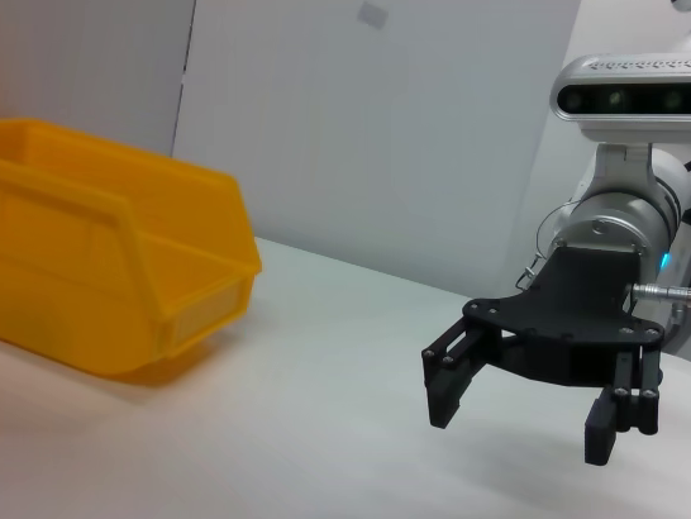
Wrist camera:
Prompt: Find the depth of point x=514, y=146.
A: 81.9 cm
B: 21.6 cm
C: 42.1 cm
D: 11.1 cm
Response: A: 81.9 cm

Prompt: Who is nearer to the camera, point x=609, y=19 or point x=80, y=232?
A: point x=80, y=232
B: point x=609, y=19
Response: A: point x=80, y=232

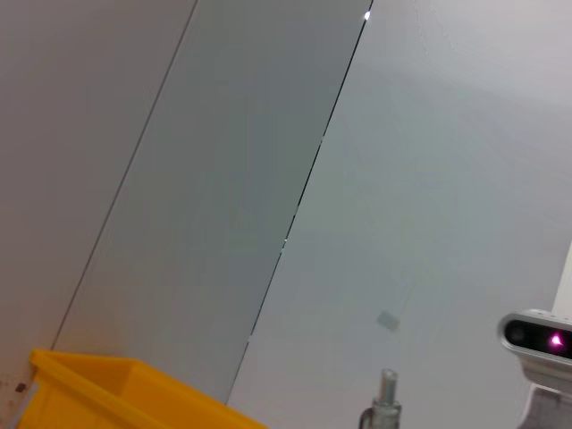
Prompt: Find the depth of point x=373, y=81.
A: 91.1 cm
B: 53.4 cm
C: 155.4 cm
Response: A: 91.1 cm

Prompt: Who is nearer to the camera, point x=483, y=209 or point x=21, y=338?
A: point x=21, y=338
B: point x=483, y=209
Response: A: point x=21, y=338

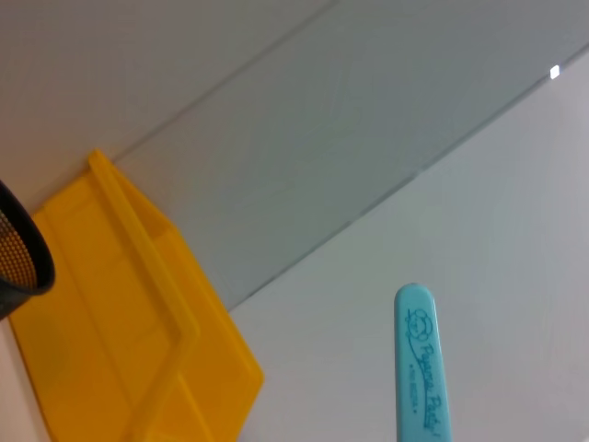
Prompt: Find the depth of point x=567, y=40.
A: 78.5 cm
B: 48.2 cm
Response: A: 78.5 cm

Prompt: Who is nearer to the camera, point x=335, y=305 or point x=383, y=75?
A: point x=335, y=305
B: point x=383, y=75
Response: B: point x=383, y=75

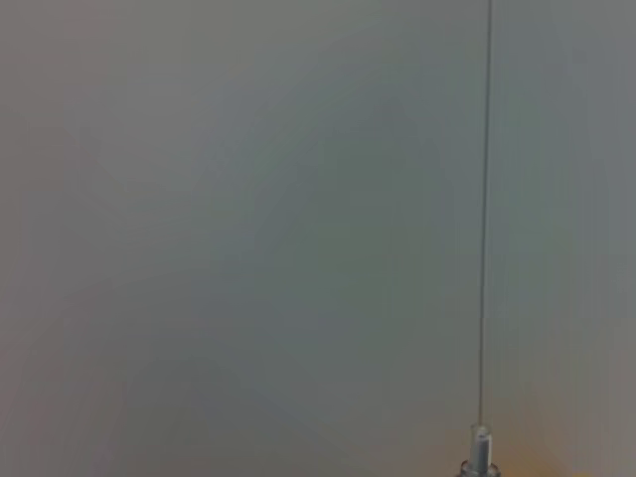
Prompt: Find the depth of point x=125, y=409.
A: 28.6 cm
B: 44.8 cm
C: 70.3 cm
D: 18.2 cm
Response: A: 28.6 cm

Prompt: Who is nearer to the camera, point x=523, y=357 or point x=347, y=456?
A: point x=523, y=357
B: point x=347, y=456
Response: B: point x=347, y=456

